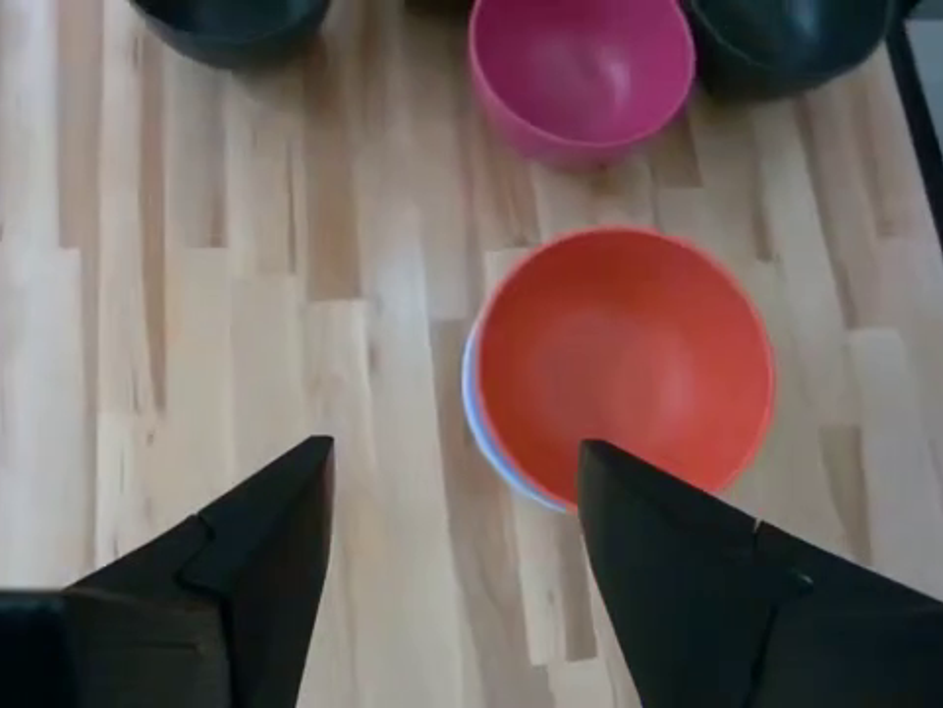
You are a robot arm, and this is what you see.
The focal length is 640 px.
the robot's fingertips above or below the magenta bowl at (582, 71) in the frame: below
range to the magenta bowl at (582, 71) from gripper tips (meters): 0.446
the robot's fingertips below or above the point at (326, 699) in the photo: above
